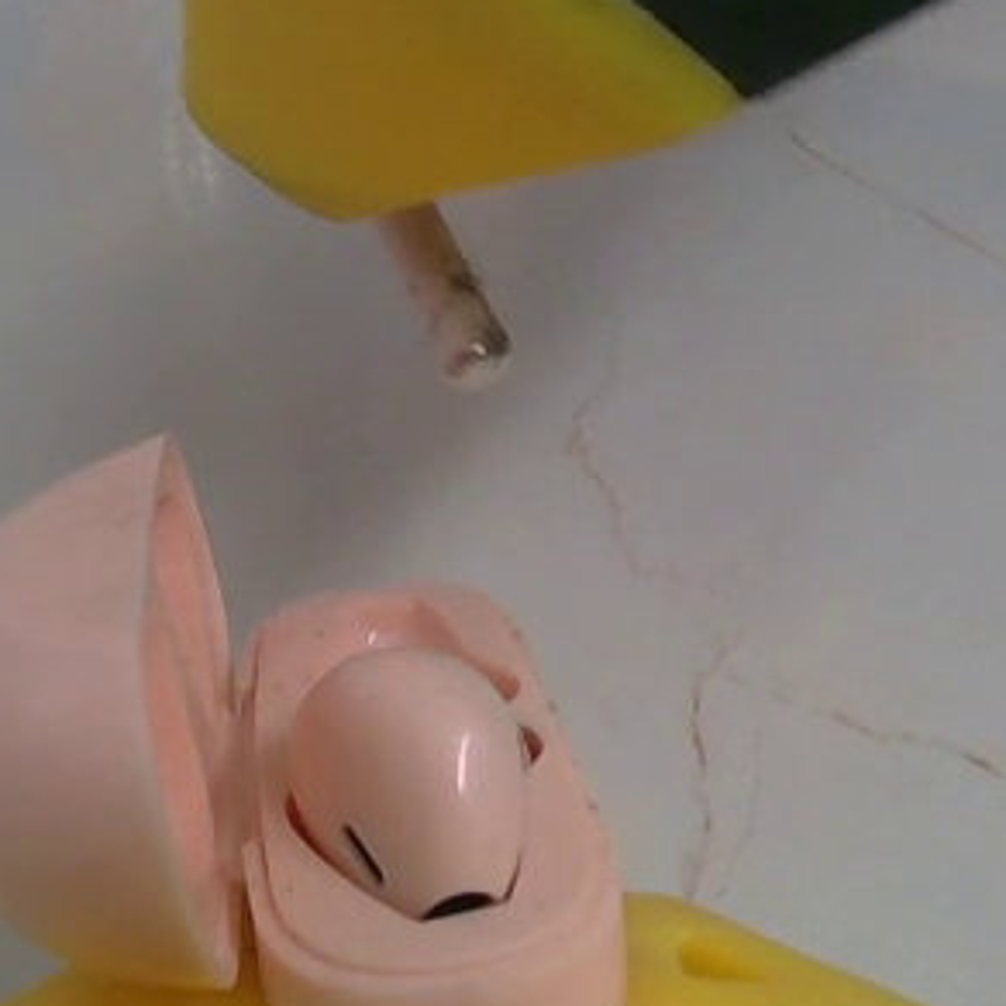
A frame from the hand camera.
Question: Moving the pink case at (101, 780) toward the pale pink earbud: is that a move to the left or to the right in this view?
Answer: Right.

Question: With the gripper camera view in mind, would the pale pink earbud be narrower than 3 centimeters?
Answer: Yes.

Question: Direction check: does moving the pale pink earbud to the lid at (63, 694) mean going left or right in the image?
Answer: Left.

